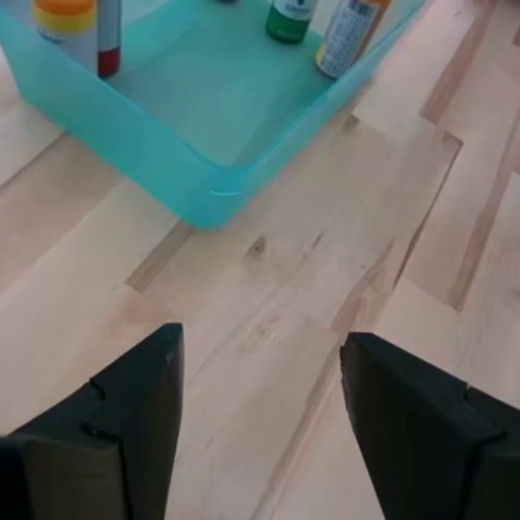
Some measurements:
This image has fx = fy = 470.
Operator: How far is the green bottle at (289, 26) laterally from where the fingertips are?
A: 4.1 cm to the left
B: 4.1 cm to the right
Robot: B
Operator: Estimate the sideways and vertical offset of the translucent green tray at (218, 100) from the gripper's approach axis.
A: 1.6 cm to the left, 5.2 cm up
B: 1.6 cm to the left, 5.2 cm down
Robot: A
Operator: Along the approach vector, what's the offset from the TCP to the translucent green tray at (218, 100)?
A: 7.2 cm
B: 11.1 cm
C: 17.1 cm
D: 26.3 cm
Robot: D
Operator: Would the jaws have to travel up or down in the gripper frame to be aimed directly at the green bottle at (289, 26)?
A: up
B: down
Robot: A
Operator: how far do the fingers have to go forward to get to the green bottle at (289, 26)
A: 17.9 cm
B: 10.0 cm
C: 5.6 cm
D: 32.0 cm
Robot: D
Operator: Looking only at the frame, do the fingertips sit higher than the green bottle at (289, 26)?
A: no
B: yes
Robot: A
